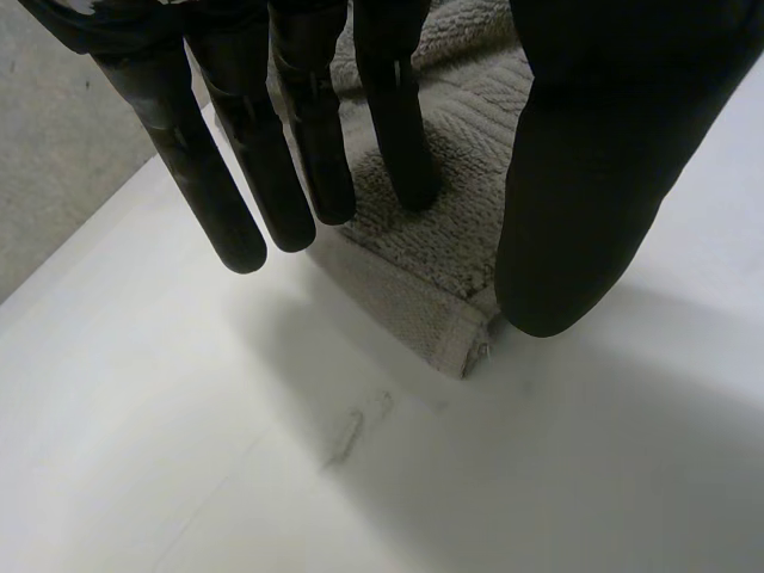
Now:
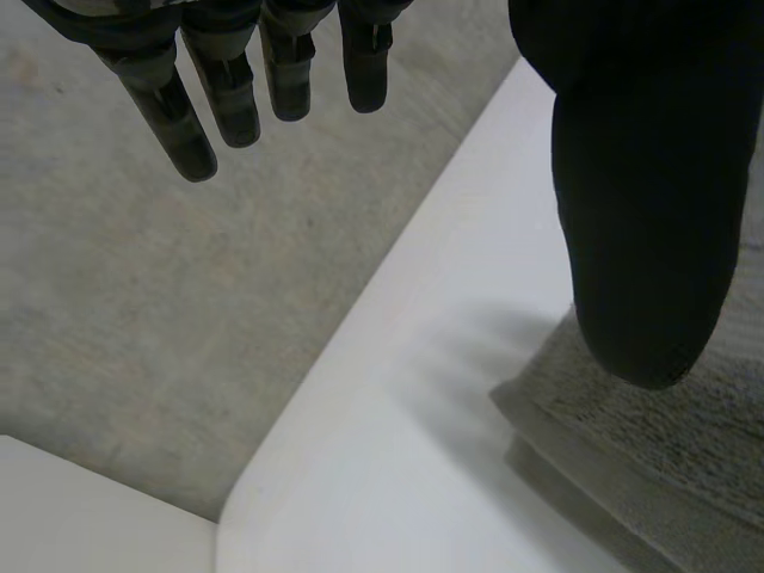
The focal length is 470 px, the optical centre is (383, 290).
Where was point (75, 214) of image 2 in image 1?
out of view
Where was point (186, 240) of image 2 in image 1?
out of view
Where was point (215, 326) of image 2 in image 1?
out of view
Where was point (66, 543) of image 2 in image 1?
out of view
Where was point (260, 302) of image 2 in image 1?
[17, 152]
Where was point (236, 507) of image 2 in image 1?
out of view
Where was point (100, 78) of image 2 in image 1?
out of view
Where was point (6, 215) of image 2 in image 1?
out of view
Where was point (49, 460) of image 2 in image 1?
out of view
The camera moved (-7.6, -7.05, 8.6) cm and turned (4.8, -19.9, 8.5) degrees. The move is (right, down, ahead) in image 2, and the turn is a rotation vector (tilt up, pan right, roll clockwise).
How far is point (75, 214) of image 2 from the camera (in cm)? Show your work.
Same point in image 1: out of view, so can't triangulate
Depth by eye ≈ 47.3 cm
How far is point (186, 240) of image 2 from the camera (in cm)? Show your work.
Same point in image 1: out of view, so can't triangulate
Depth by eye ≈ 50.9 cm
